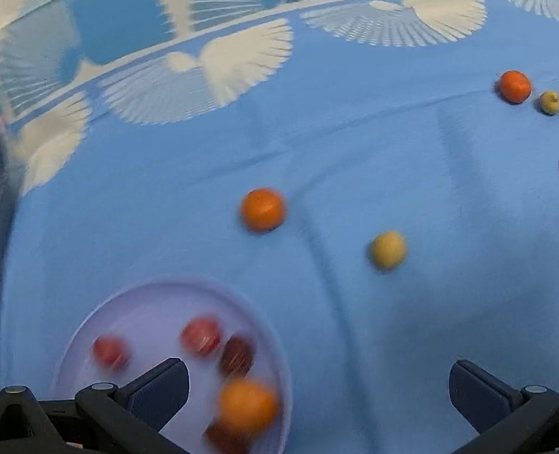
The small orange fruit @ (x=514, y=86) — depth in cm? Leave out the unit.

35.8

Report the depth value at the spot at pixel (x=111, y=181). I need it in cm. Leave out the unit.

43.6

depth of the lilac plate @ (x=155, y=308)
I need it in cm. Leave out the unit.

31.2

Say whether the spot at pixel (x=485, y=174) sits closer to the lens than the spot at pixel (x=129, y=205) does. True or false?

True

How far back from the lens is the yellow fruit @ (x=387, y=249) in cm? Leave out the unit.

29.1

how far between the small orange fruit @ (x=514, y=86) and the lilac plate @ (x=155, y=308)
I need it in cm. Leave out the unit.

41.6

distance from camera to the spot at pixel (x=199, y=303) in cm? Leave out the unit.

30.1

